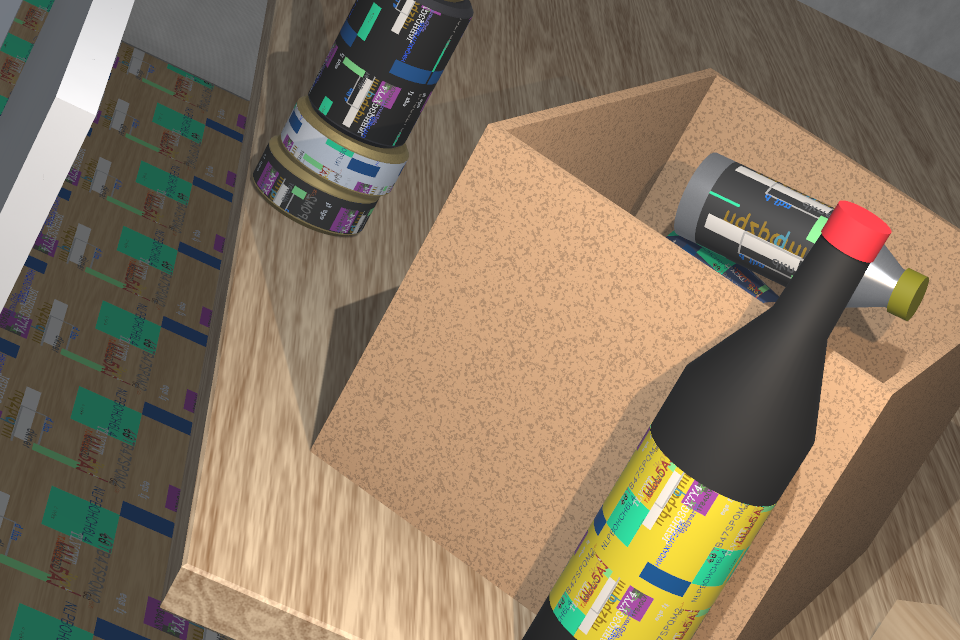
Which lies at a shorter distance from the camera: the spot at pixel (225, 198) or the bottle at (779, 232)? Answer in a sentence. The bottle at (779, 232) is nearer the lens.
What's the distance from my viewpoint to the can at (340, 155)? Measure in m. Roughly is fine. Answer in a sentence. The camera is 1.8 m from the can at (340, 155).
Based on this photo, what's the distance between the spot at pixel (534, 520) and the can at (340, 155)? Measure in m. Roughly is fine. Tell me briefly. Approximately 0.4 m.
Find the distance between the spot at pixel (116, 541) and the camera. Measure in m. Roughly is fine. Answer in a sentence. The camera is 3.1 m from the spot at pixel (116, 541).
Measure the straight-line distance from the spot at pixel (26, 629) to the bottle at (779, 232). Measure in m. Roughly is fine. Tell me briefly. Roughly 1.5 m.
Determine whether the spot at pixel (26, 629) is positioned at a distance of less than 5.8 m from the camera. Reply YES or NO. YES.
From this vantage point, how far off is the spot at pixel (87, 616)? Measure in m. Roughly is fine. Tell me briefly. Roughly 2.9 m from the viewpoint.
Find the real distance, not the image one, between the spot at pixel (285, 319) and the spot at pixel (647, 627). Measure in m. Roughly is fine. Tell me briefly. Around 0.4 m.
